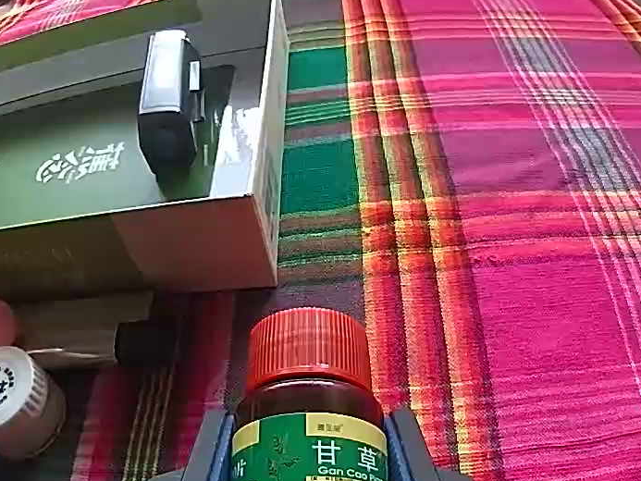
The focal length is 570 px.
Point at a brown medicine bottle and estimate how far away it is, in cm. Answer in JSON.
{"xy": [308, 450], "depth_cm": 9.7}
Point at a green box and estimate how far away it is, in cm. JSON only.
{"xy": [26, 238], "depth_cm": 14.5}
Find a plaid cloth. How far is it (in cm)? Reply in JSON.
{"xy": [637, 304], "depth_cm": 13.9}
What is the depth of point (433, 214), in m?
0.172
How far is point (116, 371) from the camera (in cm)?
15.3
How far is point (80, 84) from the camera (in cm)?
25.7
